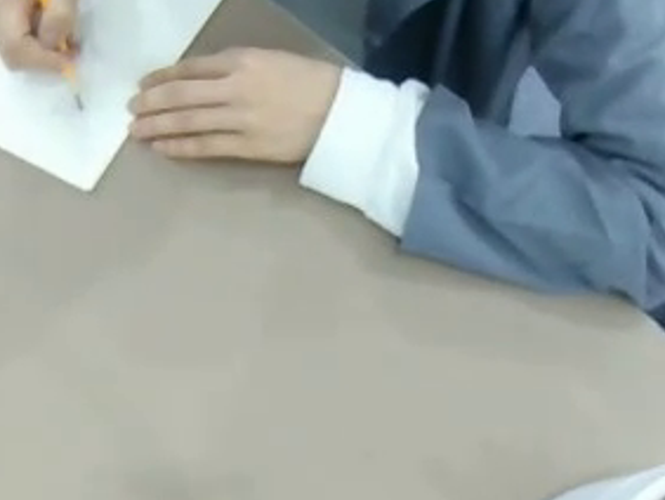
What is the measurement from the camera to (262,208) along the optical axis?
565mm

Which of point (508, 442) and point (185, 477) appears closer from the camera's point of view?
point (185, 477)

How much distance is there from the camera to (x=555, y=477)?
53.5cm

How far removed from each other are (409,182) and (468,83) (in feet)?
0.513

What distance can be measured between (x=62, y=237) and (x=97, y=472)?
0.155 meters

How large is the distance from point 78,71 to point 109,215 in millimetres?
113

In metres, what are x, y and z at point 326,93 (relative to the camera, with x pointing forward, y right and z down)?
(0.550, -0.003, -0.102)

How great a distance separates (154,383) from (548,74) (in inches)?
13.11

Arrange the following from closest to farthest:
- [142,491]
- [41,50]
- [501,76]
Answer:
[142,491] < [41,50] < [501,76]

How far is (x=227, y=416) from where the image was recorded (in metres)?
0.515

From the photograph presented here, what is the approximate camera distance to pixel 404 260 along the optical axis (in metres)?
0.568

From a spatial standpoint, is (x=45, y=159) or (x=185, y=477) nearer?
(x=185, y=477)

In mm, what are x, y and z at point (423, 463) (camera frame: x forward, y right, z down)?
(524, 58, 132)

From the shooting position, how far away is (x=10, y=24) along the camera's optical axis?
1.690 feet

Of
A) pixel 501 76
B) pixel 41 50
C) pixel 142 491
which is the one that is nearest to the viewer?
pixel 142 491

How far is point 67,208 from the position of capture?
0.544 meters

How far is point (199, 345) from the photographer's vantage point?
20.74 inches

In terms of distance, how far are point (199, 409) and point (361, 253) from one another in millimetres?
148

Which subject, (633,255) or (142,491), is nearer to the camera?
(142,491)

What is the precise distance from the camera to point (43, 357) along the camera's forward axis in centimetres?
50.9

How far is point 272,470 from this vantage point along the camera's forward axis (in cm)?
50.8

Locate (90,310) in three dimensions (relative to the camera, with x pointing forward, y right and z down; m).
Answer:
(0.524, -0.151, 0.036)

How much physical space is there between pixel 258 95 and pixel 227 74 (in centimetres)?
2.5
